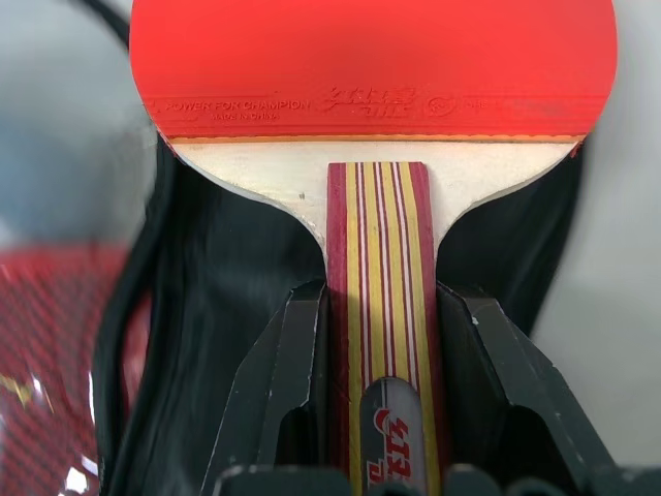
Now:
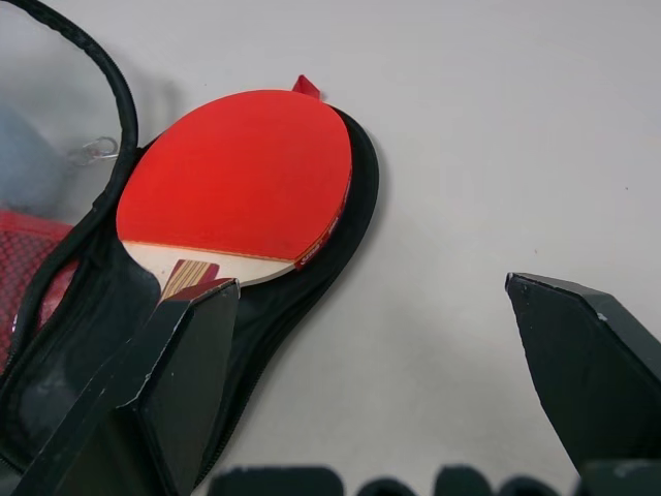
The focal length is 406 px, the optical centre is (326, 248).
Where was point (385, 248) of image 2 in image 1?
[631, 158]
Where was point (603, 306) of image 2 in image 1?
on the gripper
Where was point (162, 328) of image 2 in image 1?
on the gripper
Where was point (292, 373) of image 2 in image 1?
hidden
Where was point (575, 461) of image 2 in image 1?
on the gripper
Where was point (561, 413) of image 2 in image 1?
on the gripper
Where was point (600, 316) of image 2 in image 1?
on the gripper
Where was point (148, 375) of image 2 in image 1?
on the gripper
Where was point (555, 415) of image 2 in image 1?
on the gripper
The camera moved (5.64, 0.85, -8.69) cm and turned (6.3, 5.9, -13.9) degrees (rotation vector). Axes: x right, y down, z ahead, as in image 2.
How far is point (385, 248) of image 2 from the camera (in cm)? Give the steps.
Match in image 1: (631, 158)
Lens distortion: small
Without the rotation = (631, 158) rotated by (-6.3, -5.9, 13.9) degrees = (575, 273)
Shift in x = 575 - 385 = 190 px
Pixels from centre = 575 - 326 = 249 px
Depth = (focal length × move right - pixels from centre × move ahead) / shift = (406 × 5.64 - 249 × (-8.69)) / 190 = (2289.84 - (-2163.81)) / 190 = 4453.65 / 190 = 23.4 cm
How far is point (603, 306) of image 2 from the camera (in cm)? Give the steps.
Match in image 1: it moves with the camera, so can't triangulate
Estimated depth ≈ 7.2 cm
